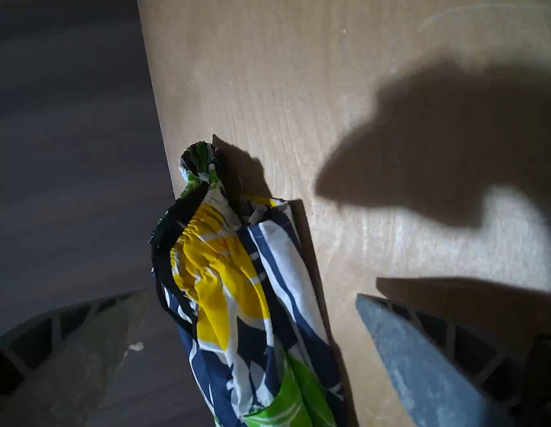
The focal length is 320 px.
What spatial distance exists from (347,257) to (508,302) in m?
0.068

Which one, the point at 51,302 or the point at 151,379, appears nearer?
the point at 51,302

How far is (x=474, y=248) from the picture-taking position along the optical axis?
8.7cm

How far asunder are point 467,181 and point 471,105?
20mm

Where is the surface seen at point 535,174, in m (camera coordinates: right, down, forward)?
(0.061, -0.009, 0.068)

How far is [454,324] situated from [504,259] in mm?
22

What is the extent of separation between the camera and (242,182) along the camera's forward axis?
22.4cm

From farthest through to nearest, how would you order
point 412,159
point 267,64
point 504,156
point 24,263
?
point 24,263
point 267,64
point 412,159
point 504,156

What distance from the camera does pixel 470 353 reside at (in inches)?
2.93

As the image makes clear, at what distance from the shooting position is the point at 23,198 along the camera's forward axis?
76.0cm

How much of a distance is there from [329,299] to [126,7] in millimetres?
993

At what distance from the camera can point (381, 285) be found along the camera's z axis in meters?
0.126

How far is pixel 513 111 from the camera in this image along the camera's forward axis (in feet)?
0.225

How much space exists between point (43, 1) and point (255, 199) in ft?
3.139

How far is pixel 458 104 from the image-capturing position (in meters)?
0.080

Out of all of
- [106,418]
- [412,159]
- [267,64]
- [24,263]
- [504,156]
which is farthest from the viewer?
[106,418]

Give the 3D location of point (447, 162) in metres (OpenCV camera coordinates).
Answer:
(0.049, -0.014, 0.088)

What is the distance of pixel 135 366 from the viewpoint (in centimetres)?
103.5

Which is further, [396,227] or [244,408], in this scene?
[244,408]

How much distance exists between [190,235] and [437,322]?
4.97 inches

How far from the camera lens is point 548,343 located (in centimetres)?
5.4

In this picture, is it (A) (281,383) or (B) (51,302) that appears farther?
(B) (51,302)

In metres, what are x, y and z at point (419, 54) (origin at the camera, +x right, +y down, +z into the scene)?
(0.042, -0.045, 0.086)
